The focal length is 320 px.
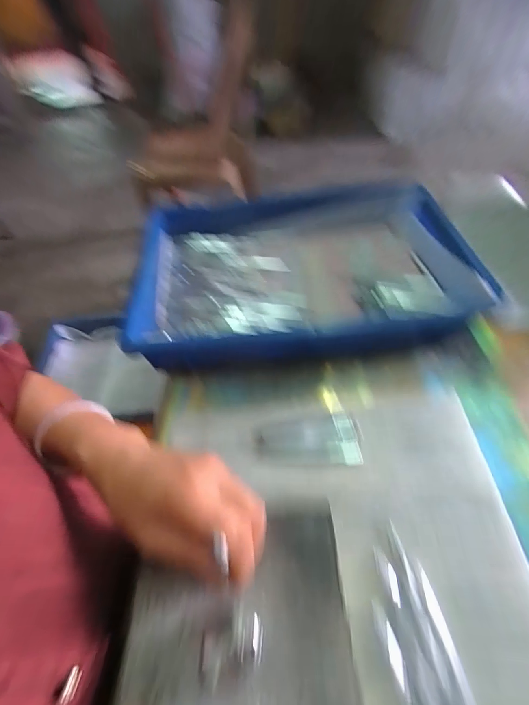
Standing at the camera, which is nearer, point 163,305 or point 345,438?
point 345,438

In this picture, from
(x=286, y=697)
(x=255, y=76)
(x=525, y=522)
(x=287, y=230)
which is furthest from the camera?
(x=255, y=76)

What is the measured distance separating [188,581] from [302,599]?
0.08 m

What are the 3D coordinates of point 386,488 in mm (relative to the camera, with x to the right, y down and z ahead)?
(117, 130, 304)

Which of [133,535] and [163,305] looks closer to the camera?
[133,535]

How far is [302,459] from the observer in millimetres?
331

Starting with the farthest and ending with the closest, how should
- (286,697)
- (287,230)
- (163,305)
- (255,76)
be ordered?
(255,76) → (287,230) → (163,305) → (286,697)

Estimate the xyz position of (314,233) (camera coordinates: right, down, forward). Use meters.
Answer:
(0.083, -0.199, 0.531)

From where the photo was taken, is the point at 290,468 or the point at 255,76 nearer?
the point at 290,468

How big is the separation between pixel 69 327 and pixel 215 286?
534mm

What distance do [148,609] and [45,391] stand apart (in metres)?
0.21

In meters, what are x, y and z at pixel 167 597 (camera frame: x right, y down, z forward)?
(-0.069, 0.175, 0.226)

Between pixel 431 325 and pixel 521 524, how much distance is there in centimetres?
21.8

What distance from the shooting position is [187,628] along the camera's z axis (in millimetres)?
216

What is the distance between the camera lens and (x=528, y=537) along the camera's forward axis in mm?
284

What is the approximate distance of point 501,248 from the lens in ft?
1.77

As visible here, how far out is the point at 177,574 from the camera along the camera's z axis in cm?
21.4

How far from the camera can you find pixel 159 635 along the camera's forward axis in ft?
0.71

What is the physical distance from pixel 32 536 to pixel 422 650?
28.3cm

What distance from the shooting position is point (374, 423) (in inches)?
13.60

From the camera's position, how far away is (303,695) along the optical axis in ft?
0.63

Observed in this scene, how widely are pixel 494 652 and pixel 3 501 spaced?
348 mm

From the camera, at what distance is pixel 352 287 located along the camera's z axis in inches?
17.88
